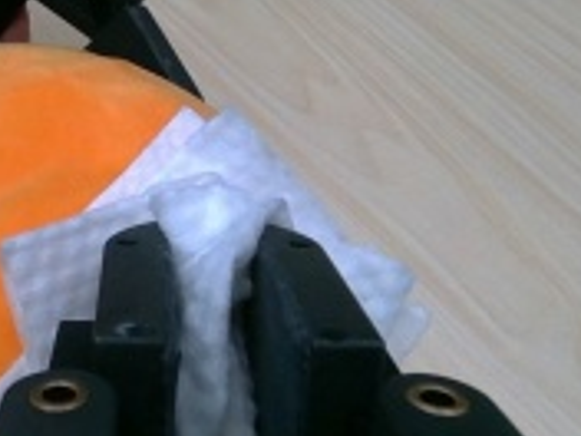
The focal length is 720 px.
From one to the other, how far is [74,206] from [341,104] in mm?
204

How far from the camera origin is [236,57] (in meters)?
0.31

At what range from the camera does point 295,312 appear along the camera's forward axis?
7.8 centimetres

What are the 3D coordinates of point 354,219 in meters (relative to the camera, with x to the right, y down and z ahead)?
(0.021, 0.001, 0.260)

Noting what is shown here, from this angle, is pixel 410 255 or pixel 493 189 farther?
pixel 493 189

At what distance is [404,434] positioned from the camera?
0.07 metres

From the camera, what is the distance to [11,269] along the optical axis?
92 mm

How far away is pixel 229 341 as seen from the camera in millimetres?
90

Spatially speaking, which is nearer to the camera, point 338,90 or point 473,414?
point 473,414

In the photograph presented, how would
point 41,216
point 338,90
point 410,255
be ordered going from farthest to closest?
1. point 338,90
2. point 410,255
3. point 41,216

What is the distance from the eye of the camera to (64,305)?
0.09m

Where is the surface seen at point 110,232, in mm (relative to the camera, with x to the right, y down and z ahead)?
(-24, 2, 96)

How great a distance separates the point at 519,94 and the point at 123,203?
9.99 inches

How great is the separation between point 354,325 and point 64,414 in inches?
1.21

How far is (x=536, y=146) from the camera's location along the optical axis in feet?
0.99

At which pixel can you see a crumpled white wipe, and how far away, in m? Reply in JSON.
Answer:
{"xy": [229, 229], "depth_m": 0.095}

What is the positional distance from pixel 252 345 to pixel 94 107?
2.23 inches

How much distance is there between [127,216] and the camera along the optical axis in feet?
0.32
